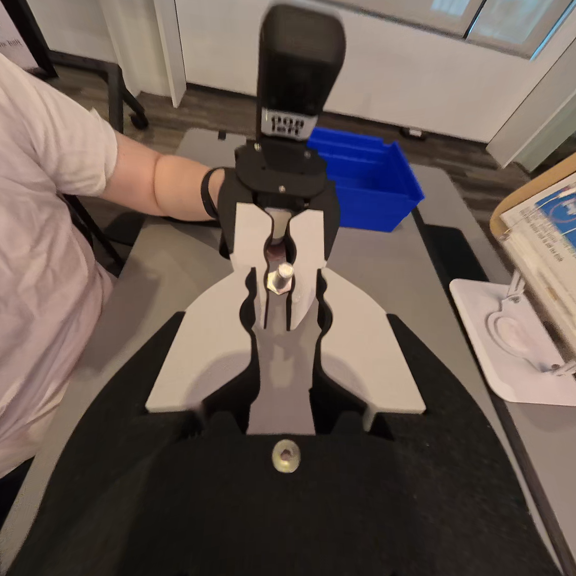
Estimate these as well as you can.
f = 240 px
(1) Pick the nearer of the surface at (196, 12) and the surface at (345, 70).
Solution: surface at (196, 12)
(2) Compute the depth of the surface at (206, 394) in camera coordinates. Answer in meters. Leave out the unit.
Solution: 0.06
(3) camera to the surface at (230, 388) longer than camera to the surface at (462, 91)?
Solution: Nope
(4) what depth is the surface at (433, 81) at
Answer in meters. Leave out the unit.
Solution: 2.35
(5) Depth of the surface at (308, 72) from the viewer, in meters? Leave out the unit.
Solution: 0.13
